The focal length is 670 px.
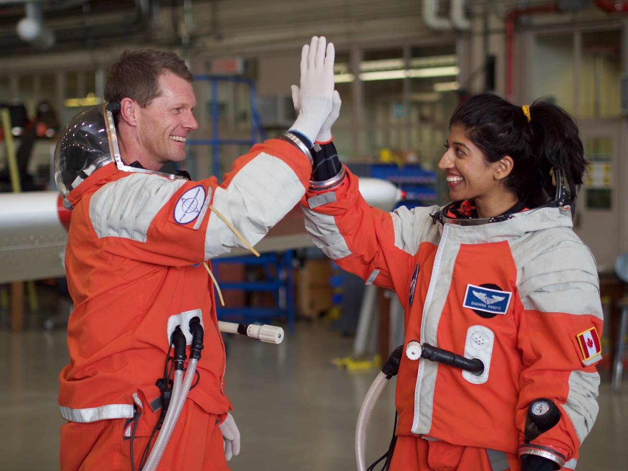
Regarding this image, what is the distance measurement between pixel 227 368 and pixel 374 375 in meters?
1.20

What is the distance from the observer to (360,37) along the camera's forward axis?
9148 mm

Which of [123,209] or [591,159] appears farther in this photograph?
[591,159]

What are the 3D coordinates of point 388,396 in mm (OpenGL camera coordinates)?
(529, -1140, -4719)

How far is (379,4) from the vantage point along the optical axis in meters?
8.95

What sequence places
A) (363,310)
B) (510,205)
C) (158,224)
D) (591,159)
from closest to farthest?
(158,224) < (510,205) < (363,310) < (591,159)

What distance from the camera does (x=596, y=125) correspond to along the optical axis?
25.3 ft

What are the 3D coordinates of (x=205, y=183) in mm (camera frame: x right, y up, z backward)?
(-221, 107, -1364)

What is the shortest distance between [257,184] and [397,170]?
19.3ft

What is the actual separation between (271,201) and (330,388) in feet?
12.5

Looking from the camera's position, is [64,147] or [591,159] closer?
[64,147]

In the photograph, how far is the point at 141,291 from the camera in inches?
56.9

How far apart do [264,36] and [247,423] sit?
274 inches

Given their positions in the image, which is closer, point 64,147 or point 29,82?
point 64,147

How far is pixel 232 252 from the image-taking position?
4.43 metres

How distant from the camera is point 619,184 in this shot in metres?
7.61

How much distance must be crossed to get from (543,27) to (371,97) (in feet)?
8.13

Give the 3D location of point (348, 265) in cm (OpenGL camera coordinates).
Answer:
(9, -8, -176)

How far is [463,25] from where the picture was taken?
8.17 meters

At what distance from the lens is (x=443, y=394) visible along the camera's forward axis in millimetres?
1522

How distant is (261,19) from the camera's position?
978cm

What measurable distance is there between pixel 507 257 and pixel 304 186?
1.63 feet

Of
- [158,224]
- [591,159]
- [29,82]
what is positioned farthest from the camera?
[29,82]
